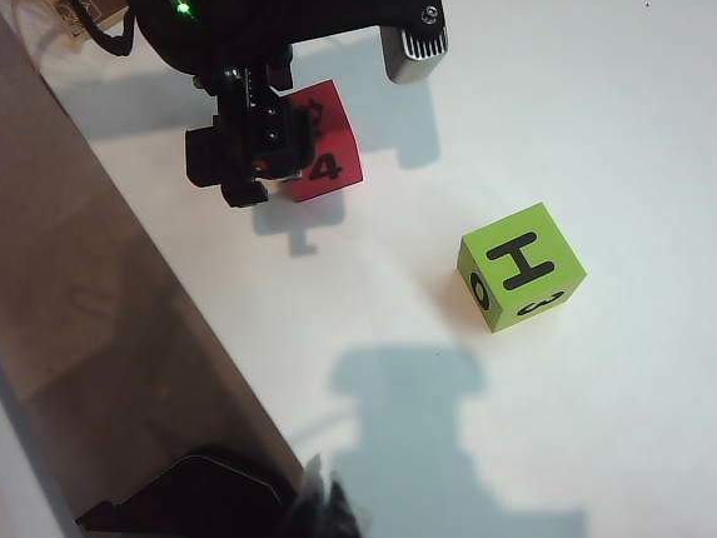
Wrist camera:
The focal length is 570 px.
Depth estimate for the spot at pixel (36, 427), please. Answer in a sentence.
=> The photo places the spot at pixel (36, 427) at a depth of 1153 millimeters.
Work out how far the spot at pixel (338, 282) is from the camera's viewpoint. Tell me briefly.
=> The depth of the spot at pixel (338, 282) is 376 millimeters.
The spot at pixel (300, 95) and the spot at pixel (143, 464): which one is nearer to the camera? Answer in a sentence.
=> Out of the spot at pixel (300, 95) and the spot at pixel (143, 464), closest to the camera is the spot at pixel (300, 95).
How far would I have to move to get from the spot at pixel (36, 427) to the spot at pixel (300, 95) in a straight line? Answer in a sentence.
=> The direct distance between the spot at pixel (36, 427) and the spot at pixel (300, 95) works out to 1073 millimeters.
Which has the larger distance to the camera, the spot at pixel (298, 5) or the spot at pixel (605, 159)? Answer in a sentence.
=> Between the spot at pixel (298, 5) and the spot at pixel (605, 159), the one lying at greater depth is the spot at pixel (605, 159).
How far back from the lens is the spot at pixel (183, 353)? Tell me briefly.
=> The spot at pixel (183, 353) sits 1165 millimeters from the camera.
